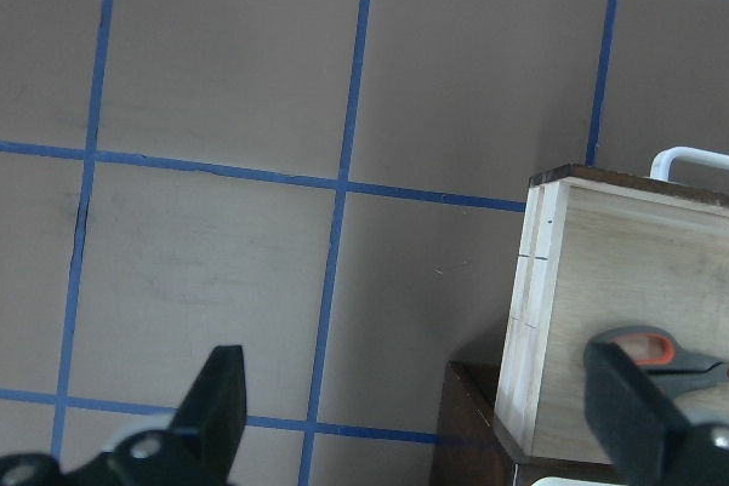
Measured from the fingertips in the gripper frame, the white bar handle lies 0.240 m right, 0.060 m up and 0.279 m forward.
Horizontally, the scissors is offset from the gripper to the right.
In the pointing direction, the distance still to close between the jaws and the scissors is 0.262 m.
